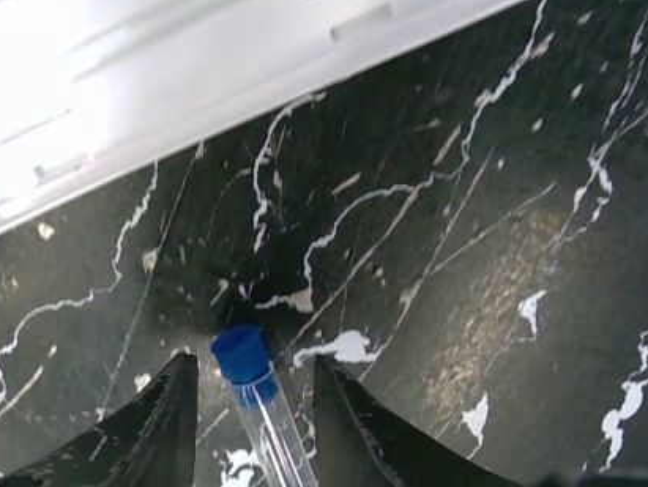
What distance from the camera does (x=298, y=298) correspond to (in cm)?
15.7

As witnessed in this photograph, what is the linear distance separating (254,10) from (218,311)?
7.2 cm

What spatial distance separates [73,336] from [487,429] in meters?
0.116

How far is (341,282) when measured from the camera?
0.513 feet

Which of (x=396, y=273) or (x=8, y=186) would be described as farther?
(x=396, y=273)

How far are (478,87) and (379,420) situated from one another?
0.266 feet

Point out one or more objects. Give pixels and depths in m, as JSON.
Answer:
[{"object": "white lid", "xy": [148, 49], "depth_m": 0.127}]

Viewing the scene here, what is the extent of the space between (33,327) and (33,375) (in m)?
0.015

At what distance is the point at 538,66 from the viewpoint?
0.469ft

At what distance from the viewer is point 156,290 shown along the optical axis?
0.506ft

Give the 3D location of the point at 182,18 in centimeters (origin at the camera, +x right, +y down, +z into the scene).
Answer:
(-2.9, -4.5, 12.6)

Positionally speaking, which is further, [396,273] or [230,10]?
[396,273]

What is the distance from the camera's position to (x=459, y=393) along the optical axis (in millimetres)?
168

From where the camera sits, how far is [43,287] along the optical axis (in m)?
0.153

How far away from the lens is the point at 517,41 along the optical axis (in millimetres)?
141

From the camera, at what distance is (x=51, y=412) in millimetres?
164

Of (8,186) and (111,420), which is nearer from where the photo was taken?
(111,420)

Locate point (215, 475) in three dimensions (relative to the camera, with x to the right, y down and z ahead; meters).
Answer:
(-0.031, 0.067, 0.173)
